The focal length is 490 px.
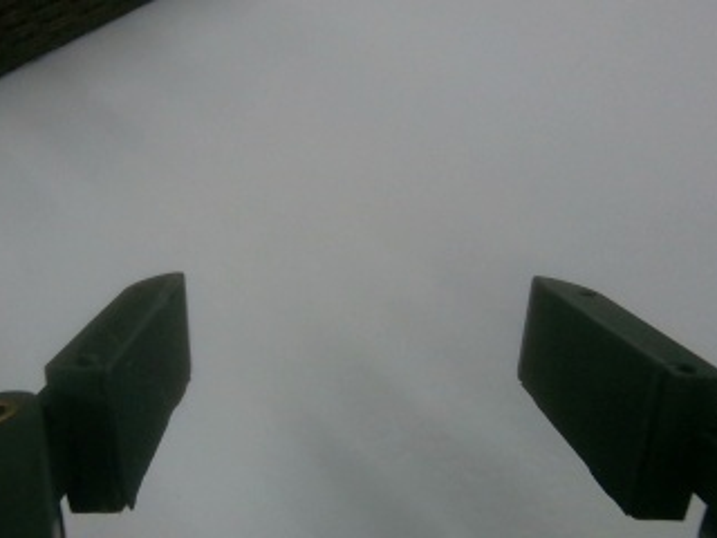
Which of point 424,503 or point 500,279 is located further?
point 500,279

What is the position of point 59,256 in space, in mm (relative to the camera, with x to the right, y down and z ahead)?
(-146, -6, 225)

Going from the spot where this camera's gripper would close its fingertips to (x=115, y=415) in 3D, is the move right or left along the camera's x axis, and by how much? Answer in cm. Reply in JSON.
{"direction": "left", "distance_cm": 3.1}

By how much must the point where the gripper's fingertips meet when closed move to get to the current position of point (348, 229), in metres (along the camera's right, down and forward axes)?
(-0.003, -0.025, 0.118)

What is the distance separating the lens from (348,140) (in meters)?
0.268

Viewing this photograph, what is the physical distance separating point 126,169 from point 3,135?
96mm

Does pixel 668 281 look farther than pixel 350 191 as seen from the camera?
No

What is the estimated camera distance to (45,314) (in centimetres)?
20.5

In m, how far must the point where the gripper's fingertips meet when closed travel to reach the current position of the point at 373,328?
0.090

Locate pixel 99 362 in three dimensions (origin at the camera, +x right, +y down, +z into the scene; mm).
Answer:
(-36, 13, 64)

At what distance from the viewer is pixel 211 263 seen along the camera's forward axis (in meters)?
0.221

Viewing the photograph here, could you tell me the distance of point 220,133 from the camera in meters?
0.275

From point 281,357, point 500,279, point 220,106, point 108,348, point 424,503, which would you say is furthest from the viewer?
point 220,106

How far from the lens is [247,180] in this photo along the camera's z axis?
0.252m

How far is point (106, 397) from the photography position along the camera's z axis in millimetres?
63

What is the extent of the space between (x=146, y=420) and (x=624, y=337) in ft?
0.246

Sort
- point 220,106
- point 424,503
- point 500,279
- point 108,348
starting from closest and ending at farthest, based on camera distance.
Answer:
point 108,348, point 424,503, point 500,279, point 220,106

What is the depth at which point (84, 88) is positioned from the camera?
30.6 centimetres

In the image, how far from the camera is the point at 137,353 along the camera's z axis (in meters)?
0.072

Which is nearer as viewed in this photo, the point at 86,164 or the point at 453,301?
the point at 453,301

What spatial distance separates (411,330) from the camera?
0.200m

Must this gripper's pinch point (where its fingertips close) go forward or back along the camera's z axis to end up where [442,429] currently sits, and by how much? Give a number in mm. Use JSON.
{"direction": "forward", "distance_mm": 65}

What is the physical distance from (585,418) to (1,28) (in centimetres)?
39.9

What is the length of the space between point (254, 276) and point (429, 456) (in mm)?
104

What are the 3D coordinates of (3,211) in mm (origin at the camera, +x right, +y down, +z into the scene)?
(-190, -31, 243)

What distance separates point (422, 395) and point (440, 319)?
3.4 cm

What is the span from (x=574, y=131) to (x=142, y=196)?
0.231 meters
